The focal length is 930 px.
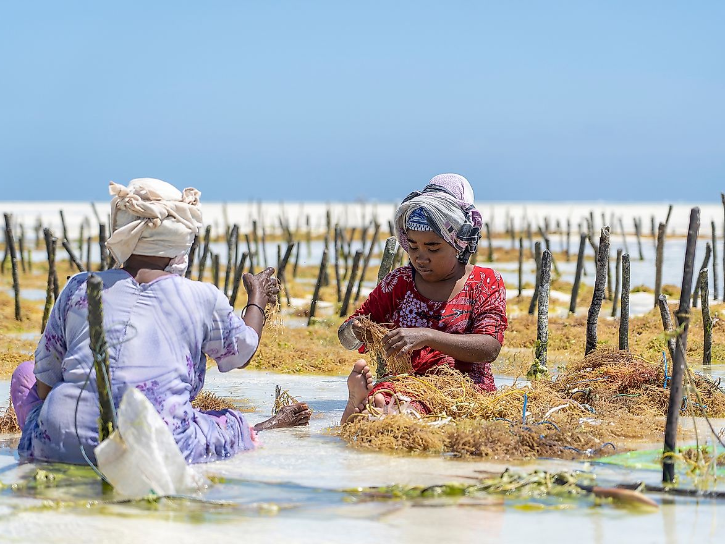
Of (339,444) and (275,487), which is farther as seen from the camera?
(339,444)

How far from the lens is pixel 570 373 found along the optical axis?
622 cm

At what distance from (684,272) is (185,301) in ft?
6.75

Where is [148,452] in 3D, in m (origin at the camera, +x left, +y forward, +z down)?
(0.79, 3.42, 0.67)

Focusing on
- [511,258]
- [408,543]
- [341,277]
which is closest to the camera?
[408,543]

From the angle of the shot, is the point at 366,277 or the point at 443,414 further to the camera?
the point at 366,277

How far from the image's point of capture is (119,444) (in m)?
3.37

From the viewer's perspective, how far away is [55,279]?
10698 millimetres

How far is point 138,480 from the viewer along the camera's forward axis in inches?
136

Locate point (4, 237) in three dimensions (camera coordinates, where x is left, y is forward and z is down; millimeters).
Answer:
(14562, 37508, -1393)

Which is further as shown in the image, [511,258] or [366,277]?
[511,258]

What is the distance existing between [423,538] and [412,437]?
1.48 meters

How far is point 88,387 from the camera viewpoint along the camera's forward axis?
3822 mm

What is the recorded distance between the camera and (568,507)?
3.46 meters

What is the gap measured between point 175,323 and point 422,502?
126 cm

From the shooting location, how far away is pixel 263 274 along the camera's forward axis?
440cm

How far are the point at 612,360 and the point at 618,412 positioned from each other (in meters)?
0.84

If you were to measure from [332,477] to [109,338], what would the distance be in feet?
3.63

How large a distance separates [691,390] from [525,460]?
1.75 metres

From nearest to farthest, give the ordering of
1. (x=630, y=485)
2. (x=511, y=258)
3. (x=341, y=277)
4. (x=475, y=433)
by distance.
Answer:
(x=630, y=485) < (x=475, y=433) < (x=341, y=277) < (x=511, y=258)

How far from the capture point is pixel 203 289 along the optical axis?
3.95 m

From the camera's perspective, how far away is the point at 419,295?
205 inches

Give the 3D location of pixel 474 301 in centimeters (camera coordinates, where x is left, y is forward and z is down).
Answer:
(-62, 510, 16)
